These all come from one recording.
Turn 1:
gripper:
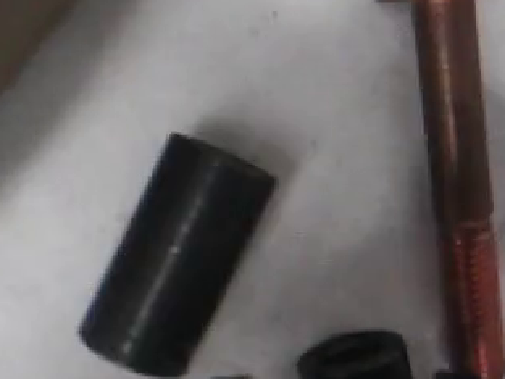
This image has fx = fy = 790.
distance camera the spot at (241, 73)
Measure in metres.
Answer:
0.116 meters
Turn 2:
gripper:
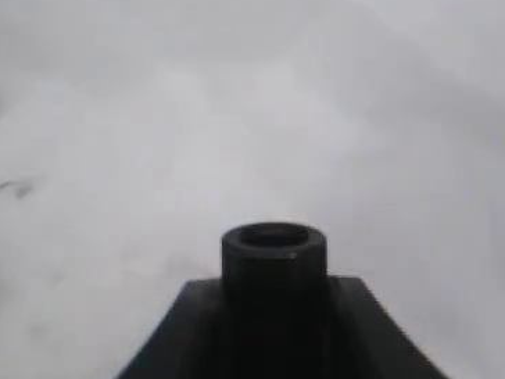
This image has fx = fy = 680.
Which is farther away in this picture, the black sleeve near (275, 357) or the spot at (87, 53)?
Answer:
the spot at (87, 53)
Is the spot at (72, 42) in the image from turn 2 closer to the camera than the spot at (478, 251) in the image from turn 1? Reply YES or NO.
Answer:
NO
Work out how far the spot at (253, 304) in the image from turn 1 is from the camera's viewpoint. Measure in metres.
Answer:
0.120 meters
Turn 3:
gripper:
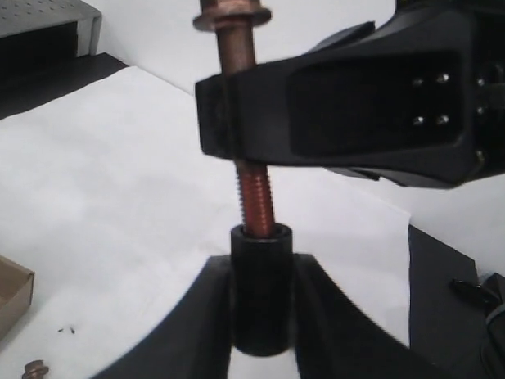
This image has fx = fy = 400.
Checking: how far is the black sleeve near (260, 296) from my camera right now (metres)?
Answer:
0.104 meters
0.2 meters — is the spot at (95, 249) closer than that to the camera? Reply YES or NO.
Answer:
NO
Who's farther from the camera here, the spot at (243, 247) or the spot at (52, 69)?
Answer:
the spot at (52, 69)
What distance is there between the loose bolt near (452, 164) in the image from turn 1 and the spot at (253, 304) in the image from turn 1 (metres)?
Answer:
0.036 meters
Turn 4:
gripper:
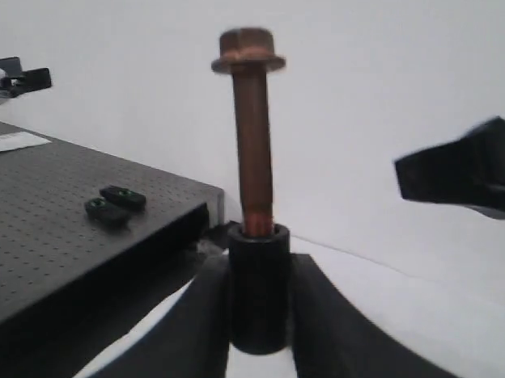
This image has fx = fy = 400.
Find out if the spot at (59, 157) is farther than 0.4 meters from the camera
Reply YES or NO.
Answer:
YES
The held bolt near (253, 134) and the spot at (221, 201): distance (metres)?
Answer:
0.757 meters
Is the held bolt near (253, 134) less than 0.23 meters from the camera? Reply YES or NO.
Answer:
YES
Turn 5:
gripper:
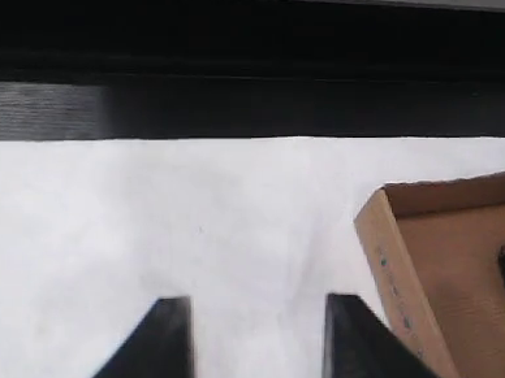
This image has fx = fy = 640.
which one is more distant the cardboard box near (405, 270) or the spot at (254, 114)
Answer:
the spot at (254, 114)
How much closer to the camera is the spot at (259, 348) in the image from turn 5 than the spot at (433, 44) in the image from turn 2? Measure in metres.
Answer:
0.165 meters
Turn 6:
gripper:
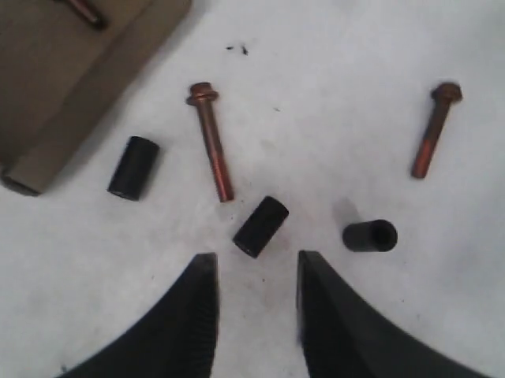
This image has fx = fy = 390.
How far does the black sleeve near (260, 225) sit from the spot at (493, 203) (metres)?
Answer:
0.138 meters
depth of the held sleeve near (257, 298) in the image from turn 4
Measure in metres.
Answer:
0.106 meters
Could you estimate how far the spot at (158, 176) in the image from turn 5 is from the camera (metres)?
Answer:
0.464 meters
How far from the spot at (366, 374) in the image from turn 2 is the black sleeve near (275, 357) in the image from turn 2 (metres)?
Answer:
0.023 meters
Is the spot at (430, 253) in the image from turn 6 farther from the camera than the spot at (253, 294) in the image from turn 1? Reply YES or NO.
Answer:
YES
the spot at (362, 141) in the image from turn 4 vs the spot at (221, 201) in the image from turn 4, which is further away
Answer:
the spot at (221, 201) in the image from turn 4
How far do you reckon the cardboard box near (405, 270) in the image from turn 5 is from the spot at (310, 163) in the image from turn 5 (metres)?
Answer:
0.120 meters
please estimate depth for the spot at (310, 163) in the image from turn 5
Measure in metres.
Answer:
0.497 meters
